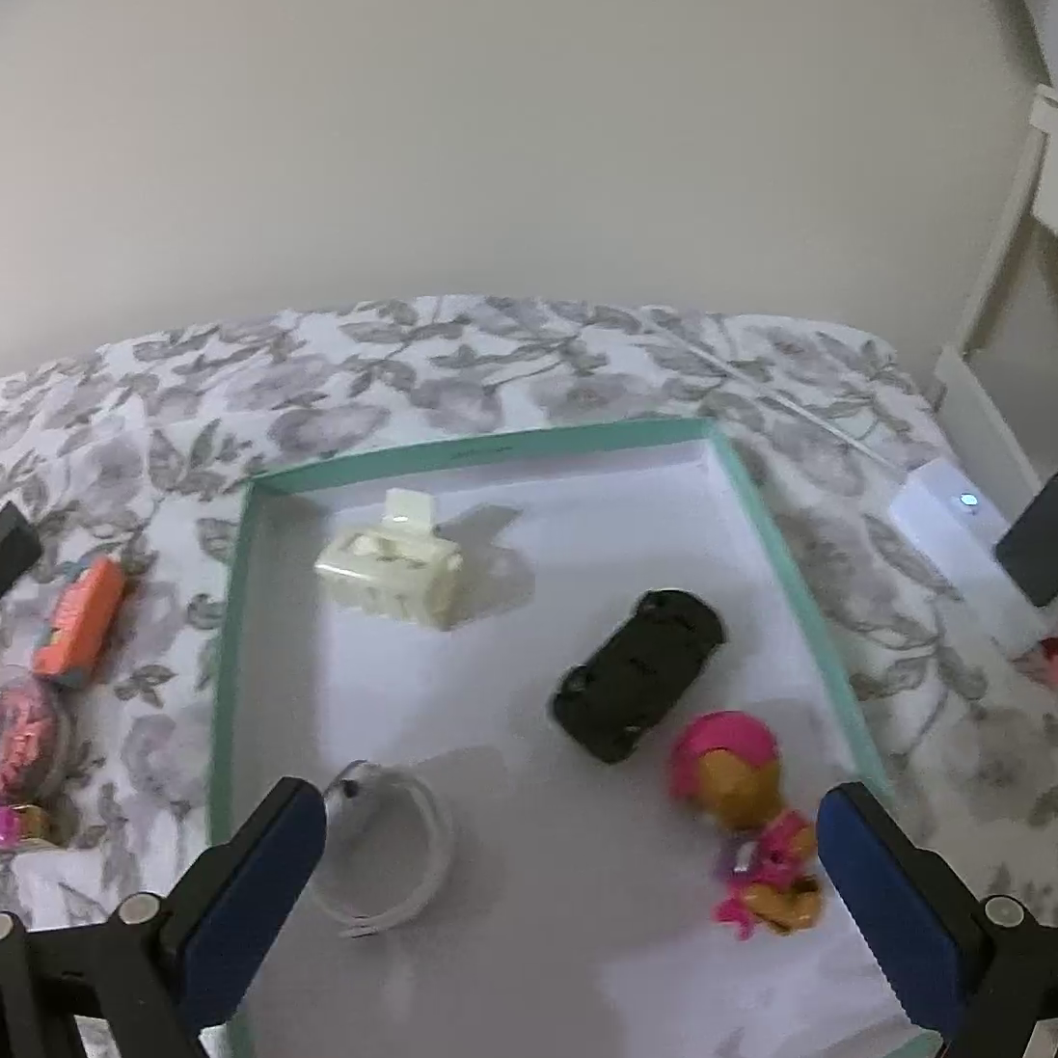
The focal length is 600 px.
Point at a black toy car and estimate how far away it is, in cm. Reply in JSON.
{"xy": [606, 702], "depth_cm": 20.4}
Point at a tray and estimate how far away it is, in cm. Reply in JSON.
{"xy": [568, 1019], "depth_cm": 16.7}
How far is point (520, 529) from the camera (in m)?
0.28
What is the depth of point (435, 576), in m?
0.23
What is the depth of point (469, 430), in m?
0.32
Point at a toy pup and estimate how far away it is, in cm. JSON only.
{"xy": [724, 763], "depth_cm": 18.1}
